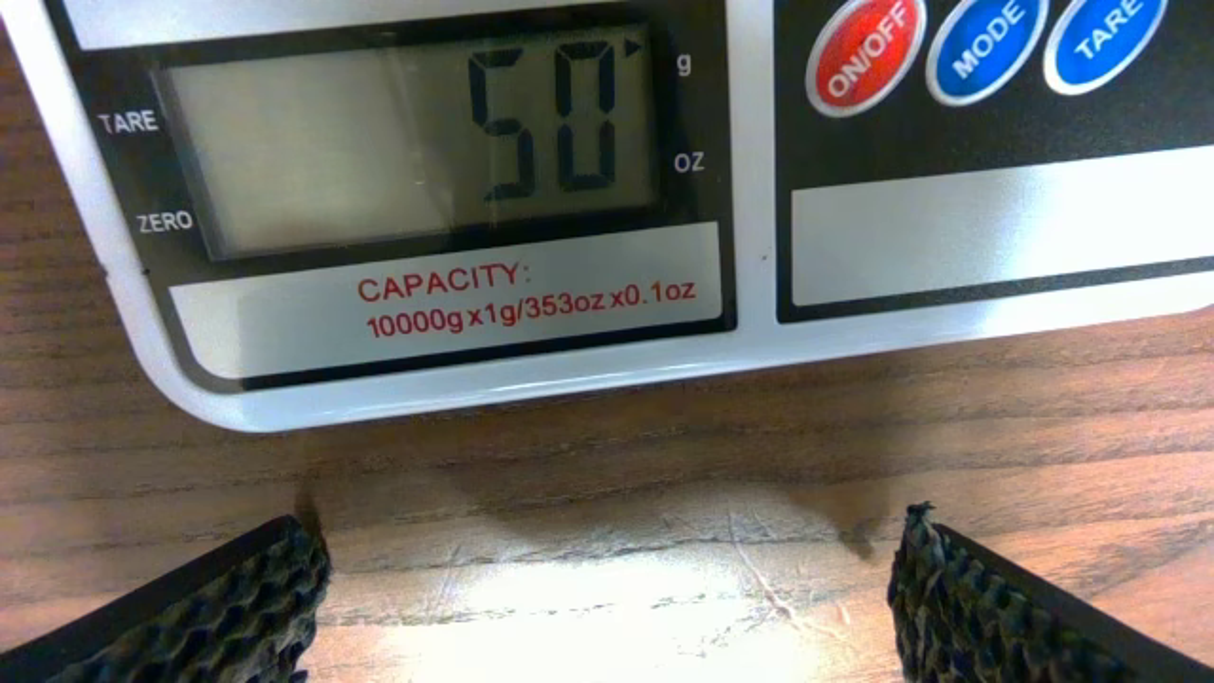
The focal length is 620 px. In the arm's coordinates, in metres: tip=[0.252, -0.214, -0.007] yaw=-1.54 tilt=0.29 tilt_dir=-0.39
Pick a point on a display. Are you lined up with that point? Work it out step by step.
Display: at (410, 154)
Going straight down, the gripper lands at: (600, 536)
Error right in the picture ≈ -0.023 m
Error up in the picture ≈ 0.059 m
Picture right, in the arm's axes = (cos(yaw), sin(yaw)) = (cos(-1.54), sin(-1.54)) = (0.031, -1.000)
Picture up, in the arm's axes = (-sin(yaw), cos(yaw)) = (1.000, 0.031)
Move = error right · picture right + error up · picture up = -0.023 · (0.031, -1.000) + 0.059 · (1.000, 0.031) = (0.058, 0.025) m
Goal = tip + move = (0.252, -0.214) + (0.058, 0.025) = (0.310, -0.189) m
Distance to move = √(0.058² + 0.025²) = 0.063 m
Lined up (within 0.02 m)? 0.063 ≥ 0.02, so no
